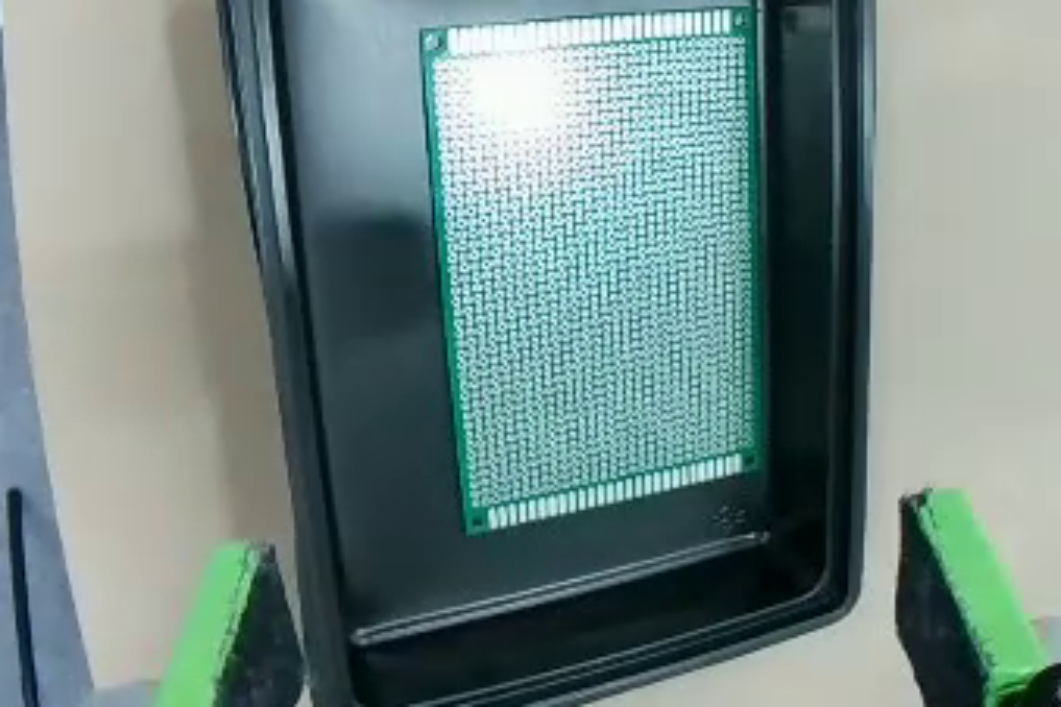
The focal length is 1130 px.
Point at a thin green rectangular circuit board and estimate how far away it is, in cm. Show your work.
Location: (593, 139)
Edges: (586, 20), (621, 501)
Span in pixels = √((621 - 586)² + (501 - 20)²) = 482 px
Physical span ≈ 11.8 cm
Depth = focal length × physical span / span in pixels = 1130 × 11.8 / 482 = 27.7 cm
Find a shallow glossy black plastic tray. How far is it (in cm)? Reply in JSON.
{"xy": [439, 627], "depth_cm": 25.9}
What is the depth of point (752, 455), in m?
0.289
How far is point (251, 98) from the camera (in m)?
0.193
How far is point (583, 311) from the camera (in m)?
0.263
